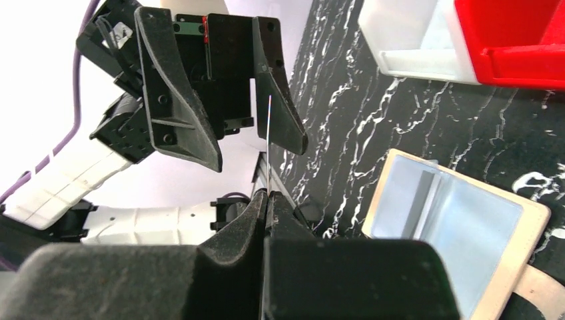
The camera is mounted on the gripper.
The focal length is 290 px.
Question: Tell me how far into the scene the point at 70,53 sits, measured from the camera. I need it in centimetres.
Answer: 59.0 cm

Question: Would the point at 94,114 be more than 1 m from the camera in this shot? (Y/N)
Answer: N

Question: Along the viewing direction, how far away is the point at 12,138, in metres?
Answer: 0.622 m

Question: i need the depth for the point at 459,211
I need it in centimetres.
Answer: 23.3 cm

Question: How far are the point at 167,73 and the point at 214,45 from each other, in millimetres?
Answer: 53 mm

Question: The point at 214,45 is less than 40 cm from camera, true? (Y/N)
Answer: Y

